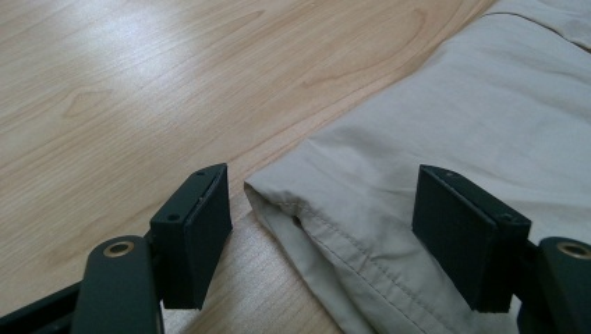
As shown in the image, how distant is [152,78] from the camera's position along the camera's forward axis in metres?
0.138

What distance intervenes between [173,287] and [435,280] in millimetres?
67

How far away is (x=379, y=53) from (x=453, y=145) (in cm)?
6.8

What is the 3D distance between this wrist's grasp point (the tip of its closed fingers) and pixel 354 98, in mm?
50

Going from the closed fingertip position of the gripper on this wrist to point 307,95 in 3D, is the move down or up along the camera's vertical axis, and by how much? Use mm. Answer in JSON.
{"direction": "up", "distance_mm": 40}

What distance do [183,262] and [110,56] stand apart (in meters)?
0.127

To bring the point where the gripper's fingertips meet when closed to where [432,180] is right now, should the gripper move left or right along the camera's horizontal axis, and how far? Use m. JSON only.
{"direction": "right", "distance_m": 0.028}

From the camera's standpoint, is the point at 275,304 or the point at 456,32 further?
the point at 456,32

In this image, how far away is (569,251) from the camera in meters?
0.061

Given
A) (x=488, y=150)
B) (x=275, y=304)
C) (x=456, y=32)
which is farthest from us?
(x=456, y=32)

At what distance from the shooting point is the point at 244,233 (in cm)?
10.3

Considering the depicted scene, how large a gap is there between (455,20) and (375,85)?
8.0 cm

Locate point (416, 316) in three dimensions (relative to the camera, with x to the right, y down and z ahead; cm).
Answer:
(3.2, 3.9, 7.9)

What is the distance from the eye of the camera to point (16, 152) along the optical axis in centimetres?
11.5

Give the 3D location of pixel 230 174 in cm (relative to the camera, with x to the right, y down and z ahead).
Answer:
(-2.5, 0.3, 11.5)

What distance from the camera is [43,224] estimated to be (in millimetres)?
101

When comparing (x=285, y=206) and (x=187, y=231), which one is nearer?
(x=187, y=231)

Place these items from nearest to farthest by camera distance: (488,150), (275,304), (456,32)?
(275,304)
(488,150)
(456,32)

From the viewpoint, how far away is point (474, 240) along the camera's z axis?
0.223ft

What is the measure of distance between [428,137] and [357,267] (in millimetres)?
59

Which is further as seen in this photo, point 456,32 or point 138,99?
point 456,32

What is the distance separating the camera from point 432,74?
0.135 metres

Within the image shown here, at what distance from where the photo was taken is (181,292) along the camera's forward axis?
0.065 m

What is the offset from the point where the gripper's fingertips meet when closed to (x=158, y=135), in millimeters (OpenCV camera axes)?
(-65, -20, 9)

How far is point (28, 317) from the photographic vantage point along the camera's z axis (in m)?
0.053

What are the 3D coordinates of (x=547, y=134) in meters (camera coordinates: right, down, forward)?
(0.100, -0.013, 0.120)

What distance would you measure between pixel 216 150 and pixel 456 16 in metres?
0.163
